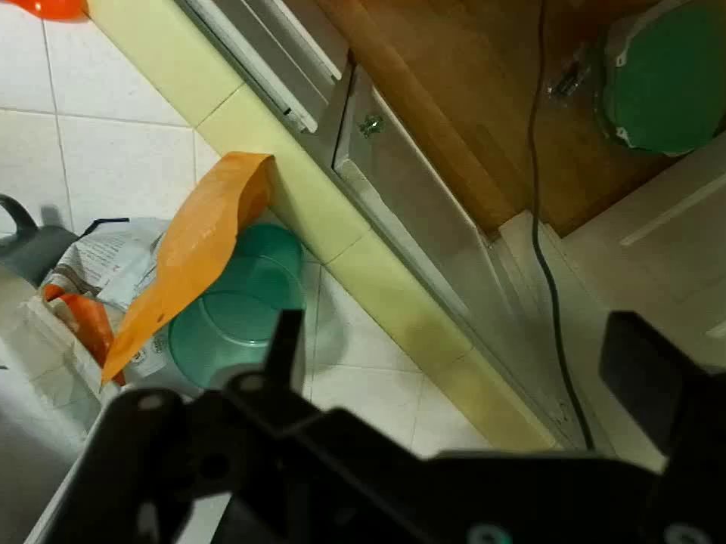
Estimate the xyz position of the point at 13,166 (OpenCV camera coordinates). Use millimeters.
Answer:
(-280, -85, 437)

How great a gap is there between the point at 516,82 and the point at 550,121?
3.87 inches

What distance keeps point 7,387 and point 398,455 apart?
617 millimetres

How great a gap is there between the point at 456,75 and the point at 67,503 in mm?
1031

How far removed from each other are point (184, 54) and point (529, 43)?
821 millimetres

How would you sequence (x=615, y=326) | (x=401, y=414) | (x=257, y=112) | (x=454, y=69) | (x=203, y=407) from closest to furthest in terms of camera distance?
(x=203, y=407) < (x=615, y=326) < (x=257, y=112) < (x=401, y=414) < (x=454, y=69)

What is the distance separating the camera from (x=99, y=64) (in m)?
0.40

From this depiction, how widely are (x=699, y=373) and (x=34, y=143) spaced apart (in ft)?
1.53

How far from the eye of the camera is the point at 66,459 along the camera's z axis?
2.006 feet

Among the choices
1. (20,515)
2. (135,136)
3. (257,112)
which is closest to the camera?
(257,112)

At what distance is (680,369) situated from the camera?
128 mm

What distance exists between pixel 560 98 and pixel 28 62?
2.894 ft

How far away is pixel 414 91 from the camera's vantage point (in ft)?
3.35

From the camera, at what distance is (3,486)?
0.64 m

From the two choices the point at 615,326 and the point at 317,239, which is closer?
the point at 615,326

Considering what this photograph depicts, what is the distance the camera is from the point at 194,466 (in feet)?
0.36

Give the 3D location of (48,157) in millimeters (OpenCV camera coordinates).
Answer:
(-249, -91, 432)

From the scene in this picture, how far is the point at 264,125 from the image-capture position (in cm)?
32.6

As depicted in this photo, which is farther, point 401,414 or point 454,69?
point 454,69

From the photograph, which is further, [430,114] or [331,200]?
[430,114]

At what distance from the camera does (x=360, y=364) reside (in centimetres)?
47.6

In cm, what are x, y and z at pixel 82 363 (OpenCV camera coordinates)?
(-18.6, 6.0, 36.2)

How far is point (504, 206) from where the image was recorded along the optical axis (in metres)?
1.12
